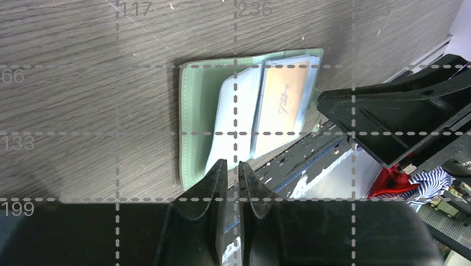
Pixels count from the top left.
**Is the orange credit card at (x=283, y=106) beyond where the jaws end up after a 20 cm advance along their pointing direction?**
No.

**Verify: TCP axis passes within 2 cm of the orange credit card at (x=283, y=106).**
No.

